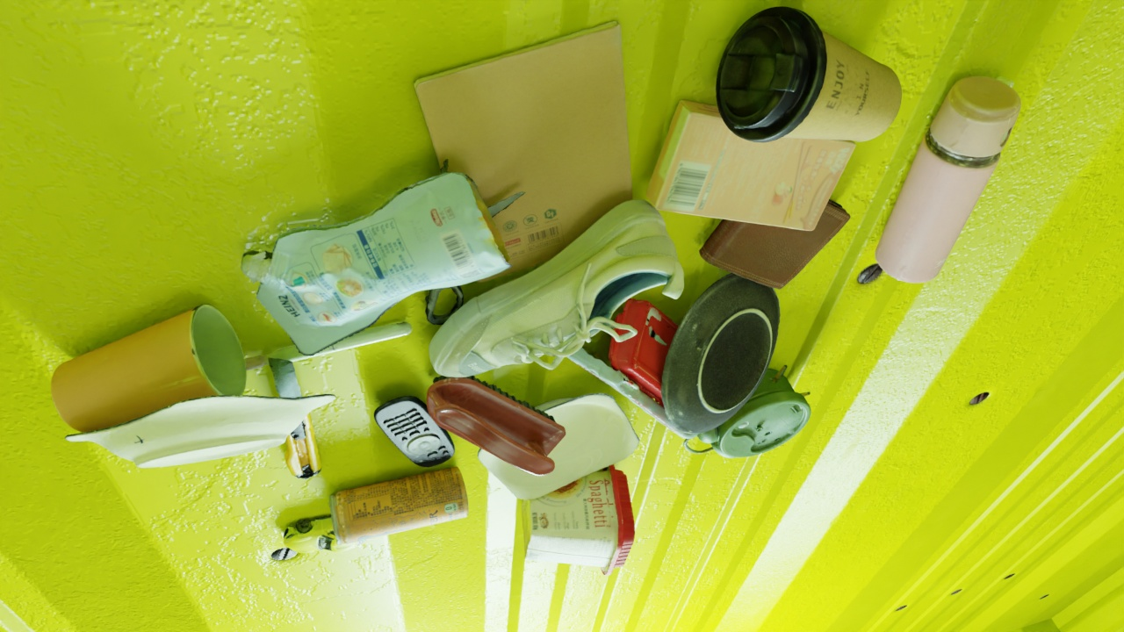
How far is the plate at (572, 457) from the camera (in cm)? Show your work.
Opposite edges: (489, 474), (624, 413)
Physical size across the view ≈ 16.6 cm
Size in pixels = √((624 - 489)² + (474 - 413)²) = 148 px
Focal length ≈ 810 px
Depth = focal length × physical size / size in pixels = 810 × 16.6 / 148 = 90.9 cm
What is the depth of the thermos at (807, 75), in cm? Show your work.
Opposite edges: (715, 87), (901, 87)
Physical size across the view ≈ 13.7 cm
Size in pixels = 901 - 715 = 186 px
Depth = focal length × physical size / size in pixels = 810 × 13.7 / 186 = 59.7 cm
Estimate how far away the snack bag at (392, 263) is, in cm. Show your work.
Opposite edges: (264, 307), (486, 211)
Physical size across the view ≈ 18.4 cm
Size in pixels = √((486 - 264)² + (307 - 211)²) = 242 px
Depth = focal length × physical size / size in pixels = 810 × 18.4 / 242 = 61.6 cm
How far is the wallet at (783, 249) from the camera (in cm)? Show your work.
Opposite edges: (699, 249), (846, 222)
Physical size across the view ≈ 13.9 cm
Size in pixels = √((846 - 699)² + (249 - 222)²) = 149 px
Depth = focal length × physical size / size in pixels = 810 × 13.9 / 149 = 75.6 cm
